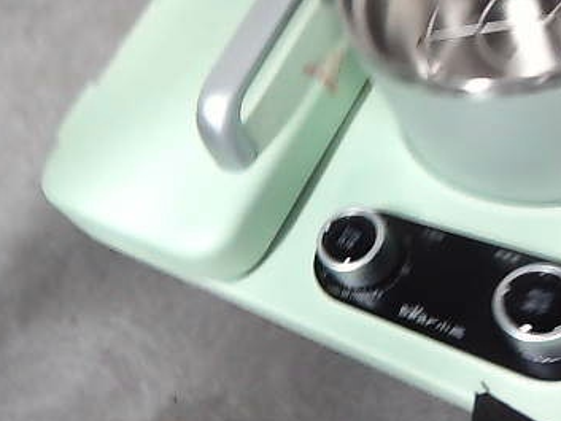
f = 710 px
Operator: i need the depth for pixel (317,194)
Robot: Close to 374 mm.
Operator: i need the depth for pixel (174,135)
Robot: Close to 392 mm.
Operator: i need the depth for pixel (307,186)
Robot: Close to 380 mm.
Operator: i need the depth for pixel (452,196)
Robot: Close to 340 mm.
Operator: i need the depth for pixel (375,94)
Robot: Close to 389 mm.
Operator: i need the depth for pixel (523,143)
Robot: Close to 282 mm.
